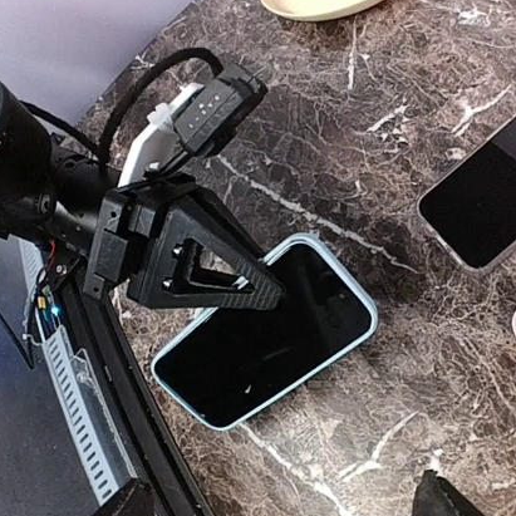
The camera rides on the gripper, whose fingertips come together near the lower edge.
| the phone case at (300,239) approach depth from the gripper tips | 6.8 in |
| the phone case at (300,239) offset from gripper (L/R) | 0.3 in right |
